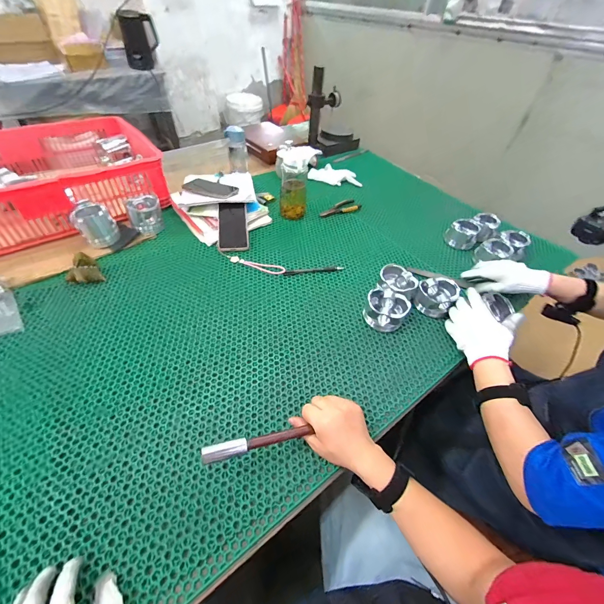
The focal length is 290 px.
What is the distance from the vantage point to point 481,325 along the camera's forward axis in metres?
0.56

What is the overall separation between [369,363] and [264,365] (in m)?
0.20

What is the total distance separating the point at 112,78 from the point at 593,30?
251.5cm

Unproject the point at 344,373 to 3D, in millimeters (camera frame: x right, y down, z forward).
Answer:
(79, 133, 538)

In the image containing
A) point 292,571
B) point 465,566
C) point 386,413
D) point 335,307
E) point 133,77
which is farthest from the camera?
point 133,77

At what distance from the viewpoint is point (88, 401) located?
0.48 m

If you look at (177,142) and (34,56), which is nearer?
(34,56)

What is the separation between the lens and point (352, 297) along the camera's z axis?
2.193 ft

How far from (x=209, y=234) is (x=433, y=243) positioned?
2.072 feet

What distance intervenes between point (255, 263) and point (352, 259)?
0.25 metres

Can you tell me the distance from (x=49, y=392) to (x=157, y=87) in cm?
219.2

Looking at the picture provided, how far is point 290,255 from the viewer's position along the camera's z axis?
2.491 feet

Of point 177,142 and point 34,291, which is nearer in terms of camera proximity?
point 34,291

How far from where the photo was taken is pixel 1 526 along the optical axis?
1.197 ft

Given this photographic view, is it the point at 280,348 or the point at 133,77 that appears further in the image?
the point at 133,77

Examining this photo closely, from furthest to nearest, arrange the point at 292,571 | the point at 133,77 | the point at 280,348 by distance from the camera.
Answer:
the point at 133,77 > the point at 292,571 > the point at 280,348

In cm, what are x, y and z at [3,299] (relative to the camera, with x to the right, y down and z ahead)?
(-61.5, -0.6, 59.3)

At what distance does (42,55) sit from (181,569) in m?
2.52

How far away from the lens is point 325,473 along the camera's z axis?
0.43m

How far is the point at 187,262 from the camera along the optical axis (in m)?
0.72

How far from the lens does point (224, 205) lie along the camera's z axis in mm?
794

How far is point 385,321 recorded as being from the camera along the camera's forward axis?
58.5 cm

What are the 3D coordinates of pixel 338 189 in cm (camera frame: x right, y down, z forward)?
(12.9, -40.0, 101.9)
